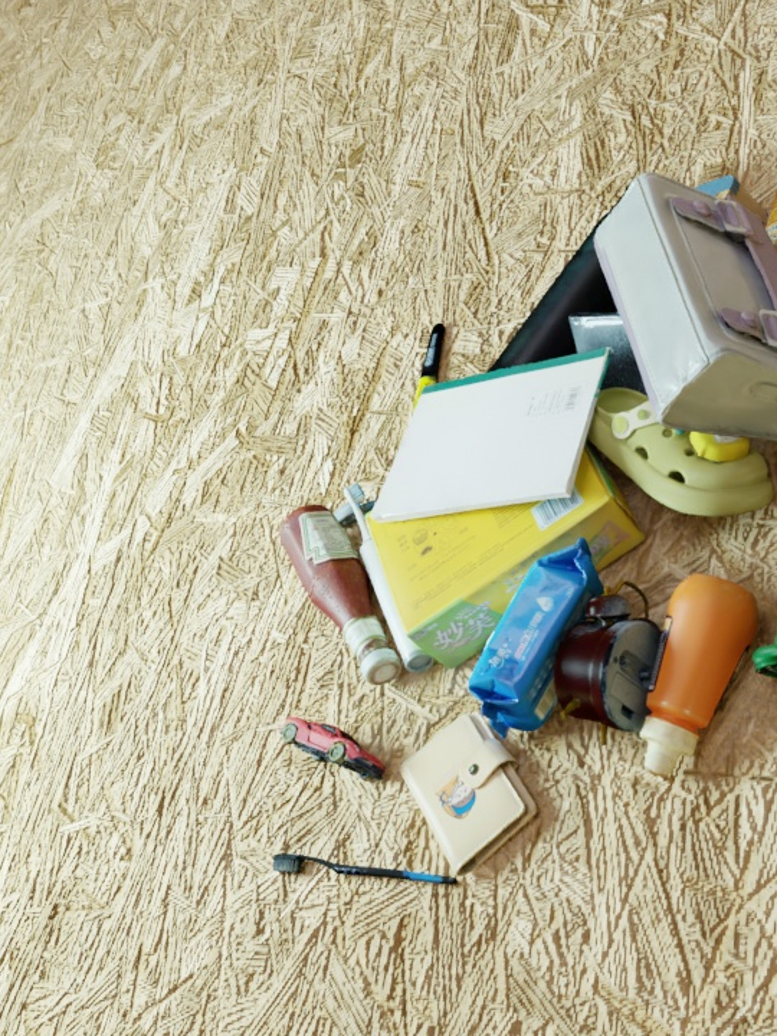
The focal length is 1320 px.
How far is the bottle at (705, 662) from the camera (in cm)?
96.5
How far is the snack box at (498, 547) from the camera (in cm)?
113.4
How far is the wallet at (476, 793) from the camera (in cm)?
103.9
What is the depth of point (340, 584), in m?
1.173
